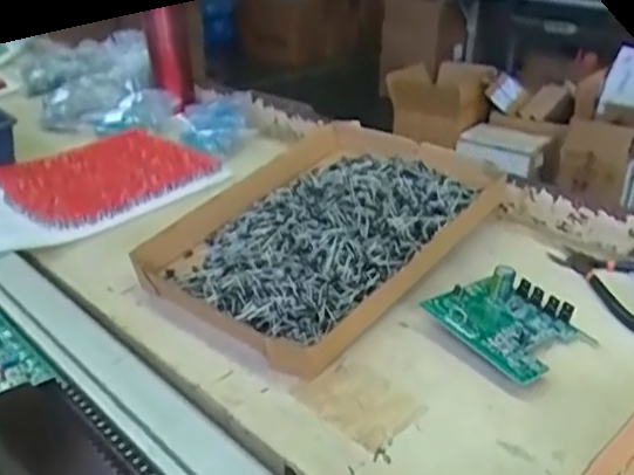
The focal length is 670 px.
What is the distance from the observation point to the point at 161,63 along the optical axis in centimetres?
107.9

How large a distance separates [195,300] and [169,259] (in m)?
0.098

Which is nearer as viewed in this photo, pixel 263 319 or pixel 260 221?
pixel 263 319

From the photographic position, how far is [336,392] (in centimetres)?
51.3

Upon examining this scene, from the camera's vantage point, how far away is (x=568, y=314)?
0.550 metres

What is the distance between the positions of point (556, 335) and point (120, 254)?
49.1 cm

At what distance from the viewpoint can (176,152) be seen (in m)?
0.893

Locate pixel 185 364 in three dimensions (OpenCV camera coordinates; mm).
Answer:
(-105, 102, 539)

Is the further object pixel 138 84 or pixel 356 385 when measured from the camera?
pixel 138 84

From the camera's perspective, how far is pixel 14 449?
54.4 cm

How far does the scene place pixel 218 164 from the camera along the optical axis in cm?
89.3

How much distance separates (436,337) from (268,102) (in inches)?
23.38

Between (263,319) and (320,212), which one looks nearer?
(263,319)

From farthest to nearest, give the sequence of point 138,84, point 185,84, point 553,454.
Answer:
point 138,84 > point 185,84 > point 553,454

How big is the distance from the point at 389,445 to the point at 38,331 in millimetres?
330

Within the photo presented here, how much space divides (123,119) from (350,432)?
751 millimetres

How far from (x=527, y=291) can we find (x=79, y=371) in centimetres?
37.5

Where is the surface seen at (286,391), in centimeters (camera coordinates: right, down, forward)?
(-2.3, 11.8, 51.5)

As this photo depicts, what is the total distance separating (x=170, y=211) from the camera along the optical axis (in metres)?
0.830

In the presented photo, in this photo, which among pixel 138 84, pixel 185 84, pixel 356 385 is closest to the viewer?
pixel 356 385

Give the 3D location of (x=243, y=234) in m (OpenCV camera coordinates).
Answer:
(-0.074, -0.003, 0.673)

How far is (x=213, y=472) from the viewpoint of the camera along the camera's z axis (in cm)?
43.4

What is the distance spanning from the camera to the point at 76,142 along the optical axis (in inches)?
44.11
